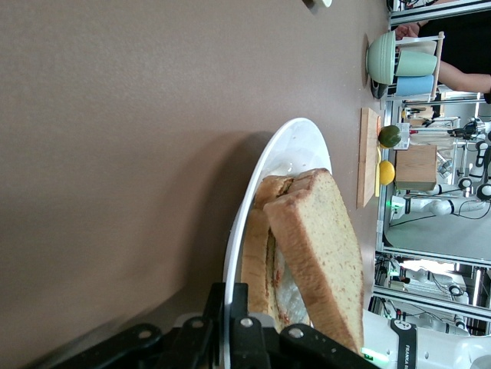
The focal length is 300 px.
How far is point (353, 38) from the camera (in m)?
0.545
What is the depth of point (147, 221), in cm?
13.2
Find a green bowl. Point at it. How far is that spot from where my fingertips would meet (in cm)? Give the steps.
Where the fingertips would meet: at (229, 300), depth ≈ 16.4 cm
Green bowl: at (380, 54), depth ≈ 67.9 cm
Forward = object depth - fingertip depth = 67.9 - 16.4 = 51.5 cm
Right of the fingertips ≈ 31.6 cm
Down from the fingertips ≈ -37.0 cm
Total distance = √(forward² + right² + down²) = √(51.5² + 31.6² + (-37.0)²) = 70.9 cm
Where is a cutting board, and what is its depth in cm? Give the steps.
Location: (369, 138)
Edge pixels: (365, 206), (370, 108)
Apparent span = √((370 - 365)² + (206 - 108)²) = 98 px
Physical span ≈ 24.3 cm
Depth = focal length × physical span / apparent span = 300 × 24.3 / 98 = 74.4 cm
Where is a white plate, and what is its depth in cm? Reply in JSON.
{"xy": [295, 150], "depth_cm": 23.6}
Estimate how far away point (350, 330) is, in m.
0.166
